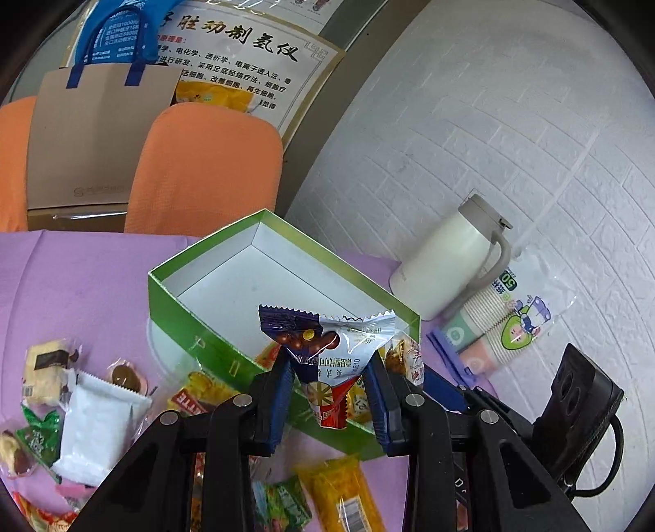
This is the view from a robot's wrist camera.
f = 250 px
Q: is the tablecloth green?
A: No, it's purple.
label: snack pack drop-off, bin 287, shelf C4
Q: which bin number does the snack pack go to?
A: Bin 287
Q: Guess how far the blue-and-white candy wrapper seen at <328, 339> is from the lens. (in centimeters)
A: It's 10.6 cm away.
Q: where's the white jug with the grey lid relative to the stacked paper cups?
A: The jug is next to the stacked paper cups, close to the white brick-pattern wall.
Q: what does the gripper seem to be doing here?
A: Moving a packaged snack into or out of a box
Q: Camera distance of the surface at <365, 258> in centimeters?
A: Roughly 54.2 cm.
